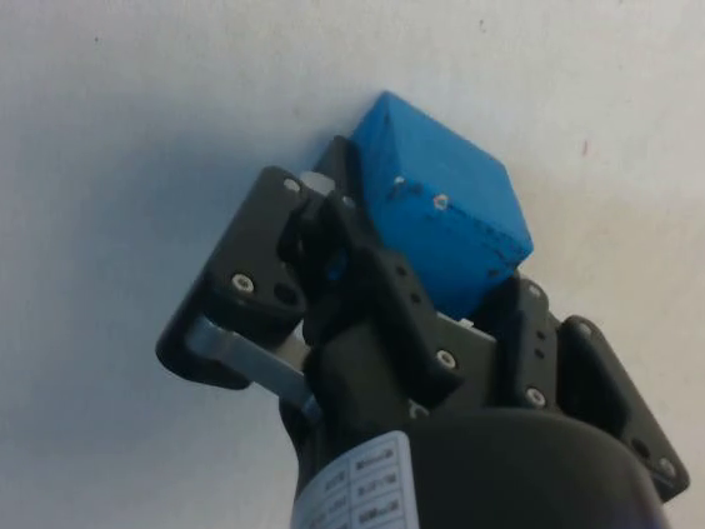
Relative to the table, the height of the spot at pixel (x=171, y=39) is 0.0 cm.
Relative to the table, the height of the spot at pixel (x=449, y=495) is 16.2 cm.
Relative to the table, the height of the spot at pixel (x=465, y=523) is 16.7 cm.
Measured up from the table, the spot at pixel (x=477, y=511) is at 16.5 cm.
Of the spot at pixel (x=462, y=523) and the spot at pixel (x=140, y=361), the spot at pixel (x=462, y=523) is higher.
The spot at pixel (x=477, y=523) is 16.7 cm above the table.
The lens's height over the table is 22.4 cm.
